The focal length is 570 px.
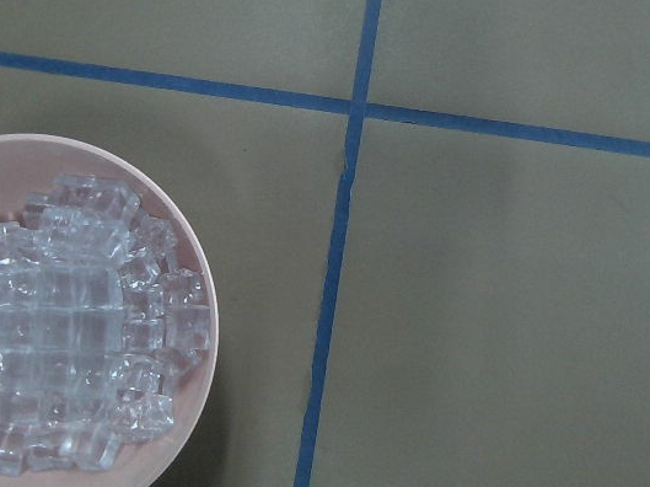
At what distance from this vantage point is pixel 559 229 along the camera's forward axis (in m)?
0.383

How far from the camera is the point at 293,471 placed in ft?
1.228

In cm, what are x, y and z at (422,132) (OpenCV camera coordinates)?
(6.6, -7.6, 38.8)

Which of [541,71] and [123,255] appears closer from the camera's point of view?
[123,255]

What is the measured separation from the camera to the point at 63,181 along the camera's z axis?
0.330 metres

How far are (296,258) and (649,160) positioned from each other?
248mm

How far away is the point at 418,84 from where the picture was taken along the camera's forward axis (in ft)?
1.279

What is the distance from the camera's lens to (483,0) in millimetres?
393

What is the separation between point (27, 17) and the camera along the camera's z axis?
39.5cm

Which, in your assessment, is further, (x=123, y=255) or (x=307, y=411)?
(x=307, y=411)

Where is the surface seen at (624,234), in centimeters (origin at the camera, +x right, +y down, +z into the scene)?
(20.1, -0.6, 38.3)

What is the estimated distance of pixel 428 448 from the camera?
375 millimetres

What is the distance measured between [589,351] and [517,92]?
18.0 centimetres

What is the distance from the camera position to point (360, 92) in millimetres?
390

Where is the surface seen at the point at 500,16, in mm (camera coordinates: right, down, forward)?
(121, -156, 392)

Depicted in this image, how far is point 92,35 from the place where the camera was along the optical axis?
0.394 m

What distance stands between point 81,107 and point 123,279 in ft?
0.460

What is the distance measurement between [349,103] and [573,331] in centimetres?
21.4

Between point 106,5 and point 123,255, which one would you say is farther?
point 106,5

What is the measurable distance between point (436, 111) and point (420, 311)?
13.7cm

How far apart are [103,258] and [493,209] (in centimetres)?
24.9
